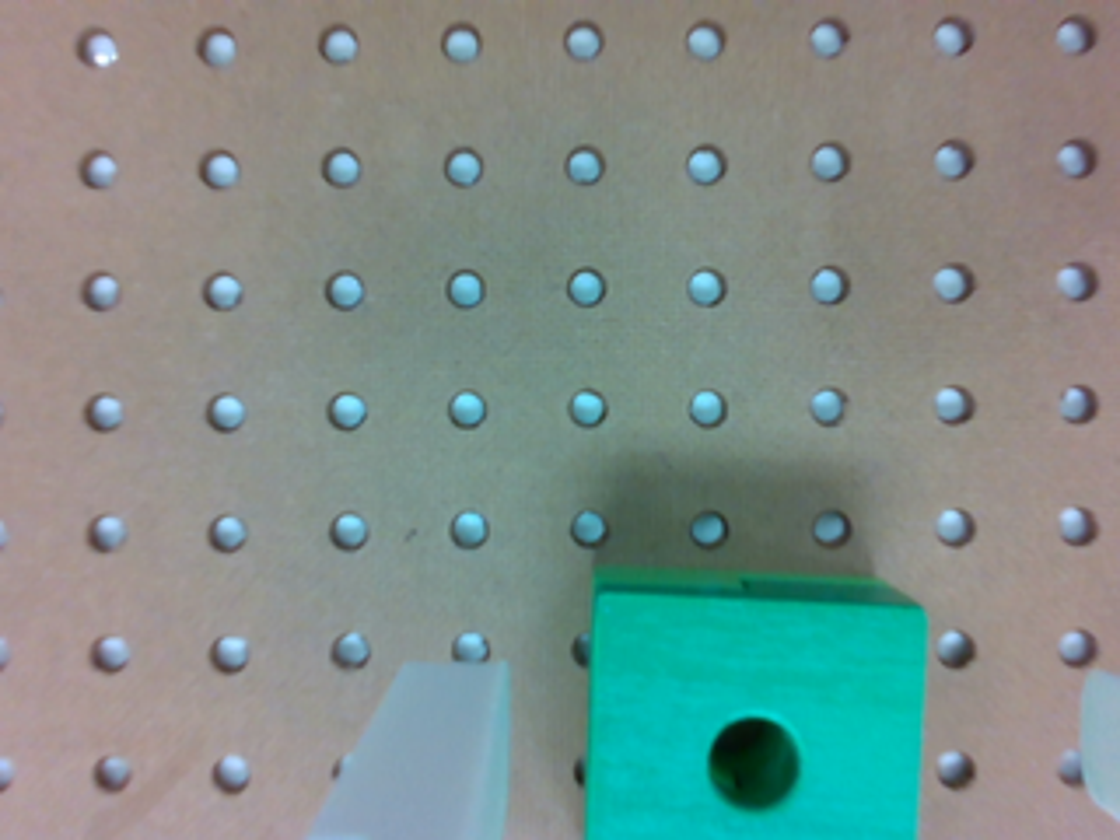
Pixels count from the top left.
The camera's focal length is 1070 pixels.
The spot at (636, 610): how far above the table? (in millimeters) 30 millimetres
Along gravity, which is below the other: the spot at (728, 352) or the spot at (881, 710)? the spot at (728, 352)
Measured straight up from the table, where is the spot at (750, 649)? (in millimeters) 31 millimetres
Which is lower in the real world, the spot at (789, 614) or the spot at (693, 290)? the spot at (693, 290)
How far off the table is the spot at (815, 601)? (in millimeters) 30 millimetres
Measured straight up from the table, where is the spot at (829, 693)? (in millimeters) 31 millimetres
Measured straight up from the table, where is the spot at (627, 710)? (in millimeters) 31 millimetres
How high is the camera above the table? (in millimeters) 217 millimetres
